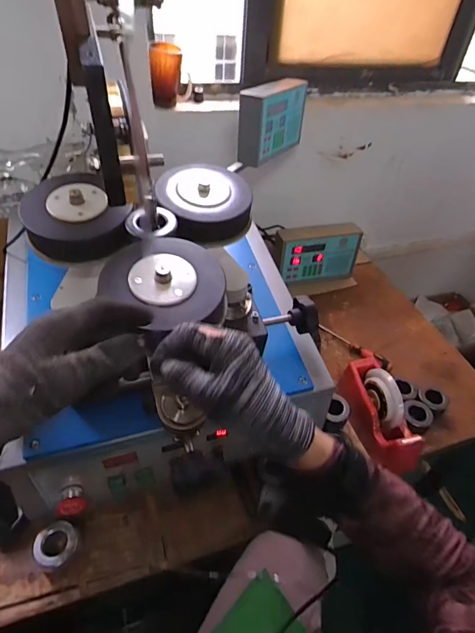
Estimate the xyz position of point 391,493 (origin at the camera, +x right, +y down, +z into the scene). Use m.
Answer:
(0.132, 0.152, 0.329)

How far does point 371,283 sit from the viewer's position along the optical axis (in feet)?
3.58

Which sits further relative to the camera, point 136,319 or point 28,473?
point 28,473

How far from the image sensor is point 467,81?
121.8 centimetres

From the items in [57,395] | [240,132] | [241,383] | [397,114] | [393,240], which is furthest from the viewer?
[393,240]

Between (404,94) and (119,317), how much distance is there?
119.8 centimetres

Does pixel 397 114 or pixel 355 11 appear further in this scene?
pixel 397 114

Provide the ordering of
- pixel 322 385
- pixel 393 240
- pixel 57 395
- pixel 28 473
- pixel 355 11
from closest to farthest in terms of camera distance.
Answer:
1. pixel 57 395
2. pixel 28 473
3. pixel 322 385
4. pixel 355 11
5. pixel 393 240

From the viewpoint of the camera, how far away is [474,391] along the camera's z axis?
33.38 inches

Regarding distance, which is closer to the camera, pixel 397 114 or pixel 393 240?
pixel 397 114

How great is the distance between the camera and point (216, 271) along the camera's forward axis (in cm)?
42.8

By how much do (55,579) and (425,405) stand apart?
27.60 inches

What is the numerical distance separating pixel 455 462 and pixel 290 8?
140.6cm

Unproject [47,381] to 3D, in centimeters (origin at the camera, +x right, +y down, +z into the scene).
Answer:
(-12.1, 4.1, 24.6)

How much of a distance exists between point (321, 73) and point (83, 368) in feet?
3.64

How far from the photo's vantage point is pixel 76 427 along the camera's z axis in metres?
0.53

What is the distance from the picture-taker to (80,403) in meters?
0.54

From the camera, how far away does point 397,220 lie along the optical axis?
55.99 inches

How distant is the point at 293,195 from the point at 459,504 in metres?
1.13

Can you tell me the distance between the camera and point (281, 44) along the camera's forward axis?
0.99 meters

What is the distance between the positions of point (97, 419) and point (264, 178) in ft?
2.81

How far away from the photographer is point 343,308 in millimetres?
1011

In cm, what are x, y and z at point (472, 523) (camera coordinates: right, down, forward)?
(74.9, 65.9, 122.4)
